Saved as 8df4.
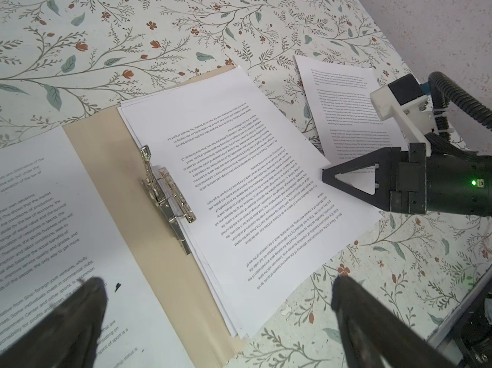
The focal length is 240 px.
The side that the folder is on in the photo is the left.
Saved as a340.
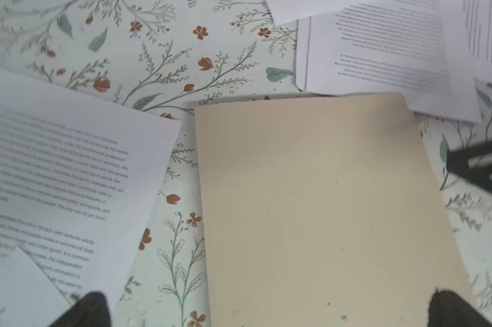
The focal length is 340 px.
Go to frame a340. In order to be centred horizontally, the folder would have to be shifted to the left.
